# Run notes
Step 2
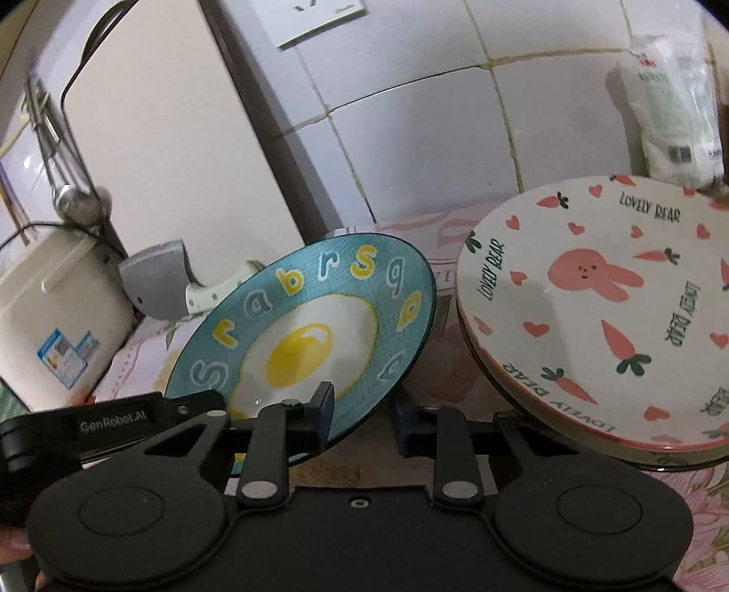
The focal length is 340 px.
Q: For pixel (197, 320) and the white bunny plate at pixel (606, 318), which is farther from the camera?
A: pixel (197, 320)
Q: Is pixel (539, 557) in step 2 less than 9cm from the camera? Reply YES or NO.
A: YES
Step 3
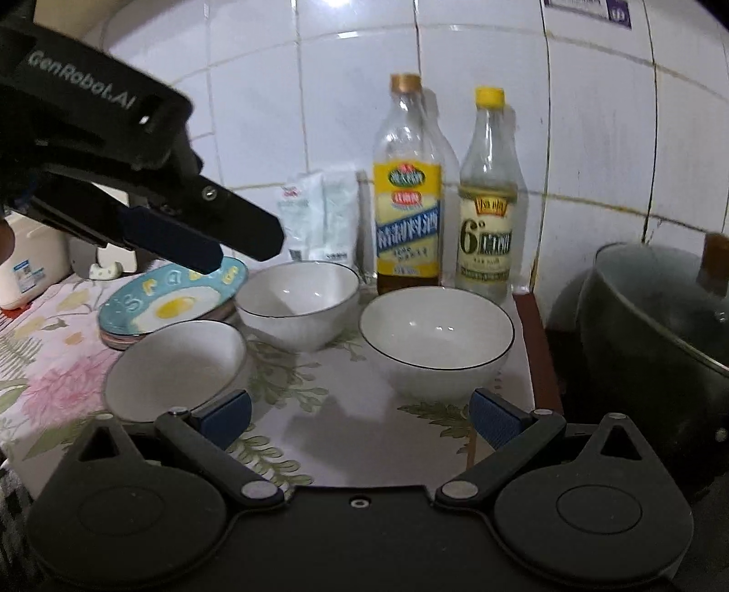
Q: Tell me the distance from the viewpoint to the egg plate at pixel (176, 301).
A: 38.8cm
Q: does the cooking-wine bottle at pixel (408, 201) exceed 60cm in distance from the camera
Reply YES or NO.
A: NO
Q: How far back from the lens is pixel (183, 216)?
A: 9.6cm
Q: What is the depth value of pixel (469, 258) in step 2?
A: 16.8cm
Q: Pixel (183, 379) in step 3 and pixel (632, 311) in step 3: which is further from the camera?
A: pixel (183, 379) in step 3
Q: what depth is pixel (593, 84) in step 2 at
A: 18.7cm
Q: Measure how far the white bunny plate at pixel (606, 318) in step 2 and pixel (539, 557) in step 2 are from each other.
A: 13.7cm
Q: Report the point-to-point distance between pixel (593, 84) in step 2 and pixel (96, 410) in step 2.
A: 39.2cm
